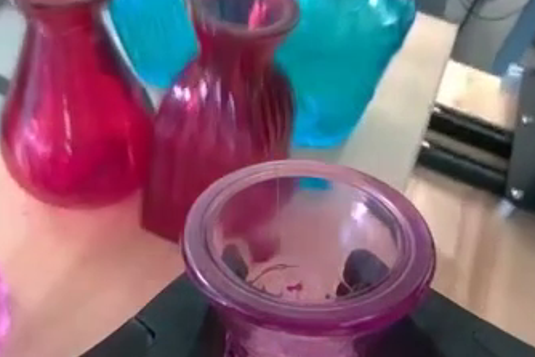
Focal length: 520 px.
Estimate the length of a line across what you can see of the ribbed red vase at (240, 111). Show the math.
True size ≈ 4.8 cm
Edges: (163, 100), (291, 119)
Size in the image = √((291 − 163)² + (119 − 100)²) = 129 px
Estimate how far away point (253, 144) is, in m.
0.185
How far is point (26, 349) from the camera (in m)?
0.192
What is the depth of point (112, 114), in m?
0.208
